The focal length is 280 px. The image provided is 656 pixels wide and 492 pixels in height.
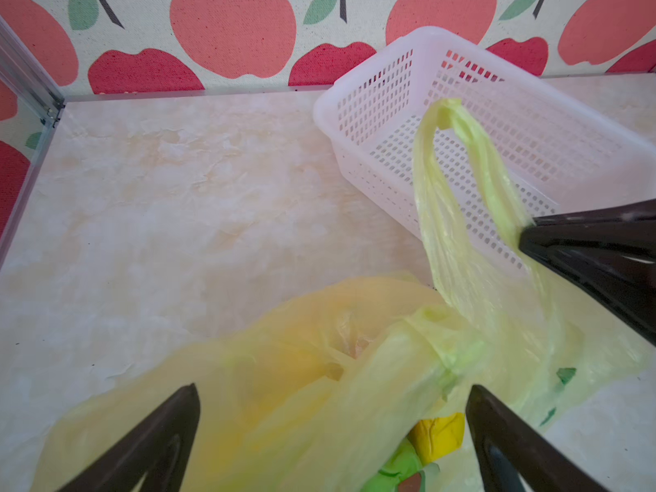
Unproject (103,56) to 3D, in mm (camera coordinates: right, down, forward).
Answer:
(-357, -283, 437)

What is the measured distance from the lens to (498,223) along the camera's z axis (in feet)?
0.480

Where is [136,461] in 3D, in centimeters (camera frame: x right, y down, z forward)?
(-4.5, 4.7, 6.6)

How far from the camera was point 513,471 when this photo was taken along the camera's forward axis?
7.7 cm

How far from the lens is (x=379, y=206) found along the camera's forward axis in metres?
0.378

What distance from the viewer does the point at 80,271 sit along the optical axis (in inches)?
13.13

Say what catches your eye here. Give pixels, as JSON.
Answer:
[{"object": "knot", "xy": [455, 357]}]

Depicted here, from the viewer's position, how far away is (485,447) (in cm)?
8.2

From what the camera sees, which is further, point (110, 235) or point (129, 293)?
point (110, 235)

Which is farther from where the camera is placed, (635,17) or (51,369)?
(635,17)

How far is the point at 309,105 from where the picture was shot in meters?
0.468

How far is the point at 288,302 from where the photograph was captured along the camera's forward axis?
32.3cm

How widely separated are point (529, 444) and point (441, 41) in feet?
1.540

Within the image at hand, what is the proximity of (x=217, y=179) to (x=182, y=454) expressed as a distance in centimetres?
36.5

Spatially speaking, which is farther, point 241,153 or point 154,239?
point 241,153

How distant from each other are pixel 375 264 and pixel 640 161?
324mm

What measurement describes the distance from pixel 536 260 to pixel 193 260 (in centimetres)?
34.3

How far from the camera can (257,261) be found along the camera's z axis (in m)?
0.348
